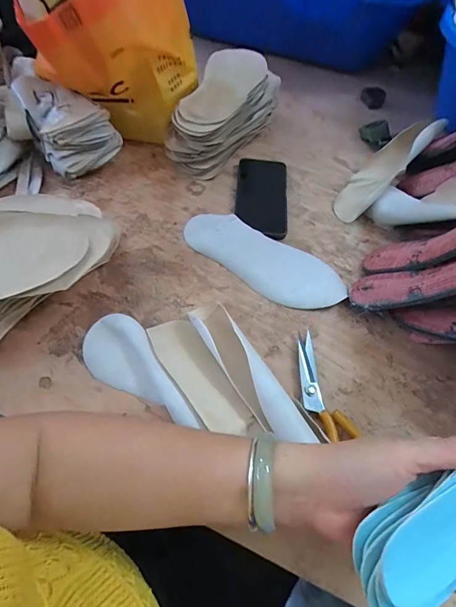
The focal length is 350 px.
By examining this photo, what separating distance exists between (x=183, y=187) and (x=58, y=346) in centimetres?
30.8

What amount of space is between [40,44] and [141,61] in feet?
0.472

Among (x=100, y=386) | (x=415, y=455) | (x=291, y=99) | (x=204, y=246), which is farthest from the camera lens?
(x=291, y=99)

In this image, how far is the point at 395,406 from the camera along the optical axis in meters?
0.382

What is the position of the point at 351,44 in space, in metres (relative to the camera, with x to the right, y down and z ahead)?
(0.259, -0.544, 0.727)

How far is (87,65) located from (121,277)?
28.0 centimetres

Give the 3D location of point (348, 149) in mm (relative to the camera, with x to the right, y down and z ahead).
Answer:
(221, -283, 637)

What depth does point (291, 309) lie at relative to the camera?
43.9 centimetres

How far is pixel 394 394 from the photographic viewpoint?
0.390 metres

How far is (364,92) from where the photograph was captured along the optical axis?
0.726m

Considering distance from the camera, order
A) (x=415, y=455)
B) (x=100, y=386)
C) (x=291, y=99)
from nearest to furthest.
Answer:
(x=415, y=455) < (x=100, y=386) < (x=291, y=99)

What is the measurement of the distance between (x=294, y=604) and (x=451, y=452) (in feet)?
2.696

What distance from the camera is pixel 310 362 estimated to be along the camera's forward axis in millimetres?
400

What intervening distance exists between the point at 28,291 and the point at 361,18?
0.770 m

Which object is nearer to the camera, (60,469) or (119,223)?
(60,469)

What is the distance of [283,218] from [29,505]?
442 millimetres

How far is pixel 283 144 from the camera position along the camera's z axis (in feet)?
2.082

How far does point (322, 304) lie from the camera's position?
0.435m

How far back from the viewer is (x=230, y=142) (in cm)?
55.4

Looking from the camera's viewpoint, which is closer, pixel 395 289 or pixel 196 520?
pixel 196 520

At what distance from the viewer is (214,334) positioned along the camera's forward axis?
1.333ft

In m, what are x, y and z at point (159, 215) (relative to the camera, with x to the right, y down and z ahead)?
(-0.101, -0.130, 0.510)

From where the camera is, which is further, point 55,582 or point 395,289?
point 395,289
